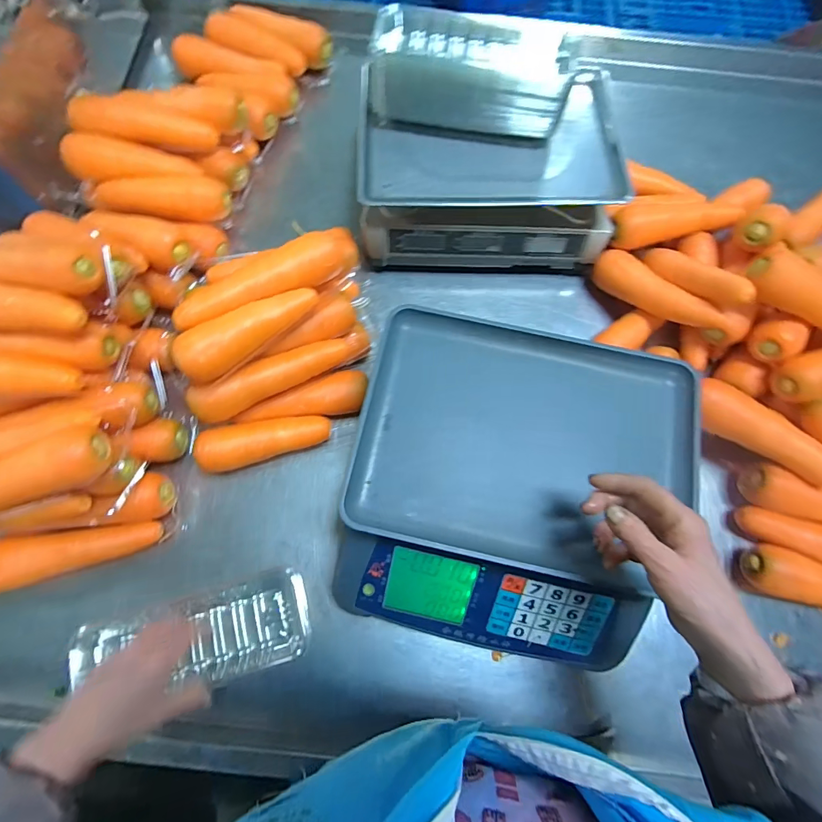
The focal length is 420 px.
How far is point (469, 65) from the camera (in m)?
0.497
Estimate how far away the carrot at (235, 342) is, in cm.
45.6
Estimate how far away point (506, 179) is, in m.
0.545
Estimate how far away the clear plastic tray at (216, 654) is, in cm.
46.5
